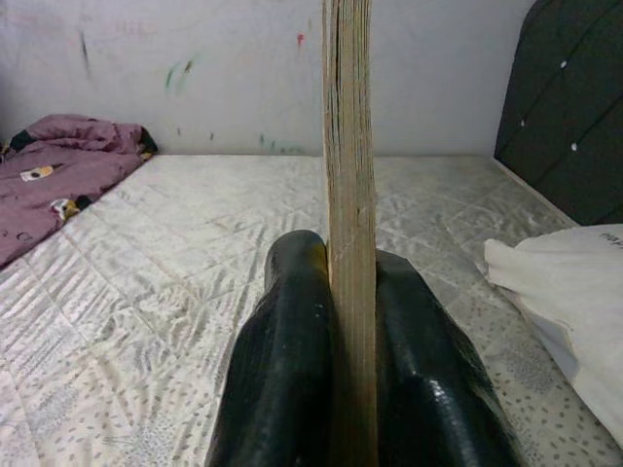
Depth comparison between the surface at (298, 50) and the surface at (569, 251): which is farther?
The surface at (298, 50)

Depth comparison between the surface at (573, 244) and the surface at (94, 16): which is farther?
The surface at (94, 16)

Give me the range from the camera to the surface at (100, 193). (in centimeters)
115 cm

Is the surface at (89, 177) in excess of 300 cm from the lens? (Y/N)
N

